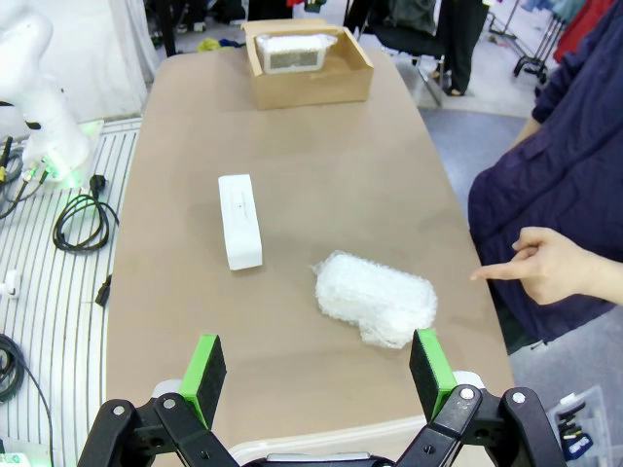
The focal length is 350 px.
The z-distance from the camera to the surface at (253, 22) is seventy-nine centimetres.
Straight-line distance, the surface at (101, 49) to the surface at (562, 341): two hundred seventy-six centimetres.
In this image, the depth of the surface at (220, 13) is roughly two hundred forty-eight centimetres.
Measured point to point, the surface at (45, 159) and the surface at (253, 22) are sixty-two centimetres apart.
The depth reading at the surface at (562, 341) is one hundred forty-two centimetres.
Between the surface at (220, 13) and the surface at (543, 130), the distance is two hundred eighty-nine centimetres.
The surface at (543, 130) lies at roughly forty-nine centimetres from the camera.
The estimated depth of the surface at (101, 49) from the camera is one hundred thirty-nine centimetres.
